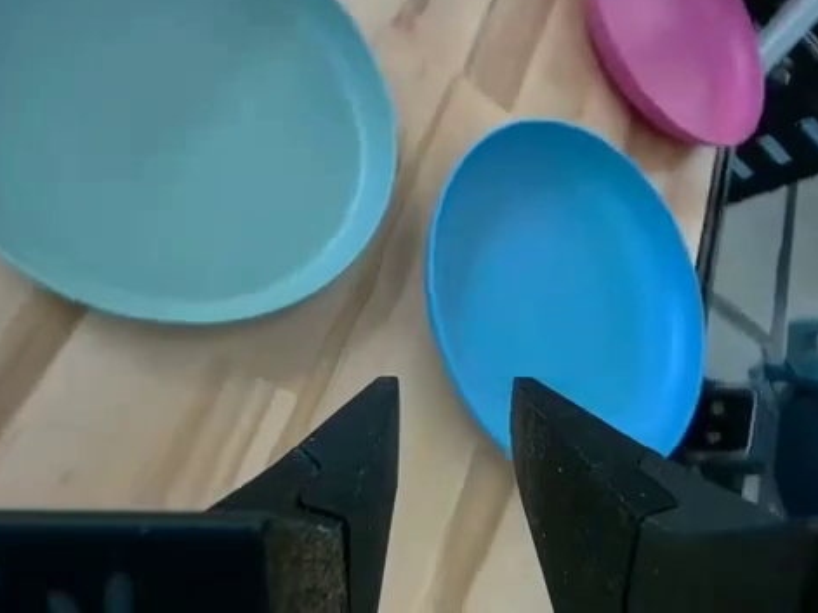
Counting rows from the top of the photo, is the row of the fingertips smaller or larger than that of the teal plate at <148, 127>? larger
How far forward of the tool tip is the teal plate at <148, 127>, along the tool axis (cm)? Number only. 14.7
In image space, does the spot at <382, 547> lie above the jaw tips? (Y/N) N
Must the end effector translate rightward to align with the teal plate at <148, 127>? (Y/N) N
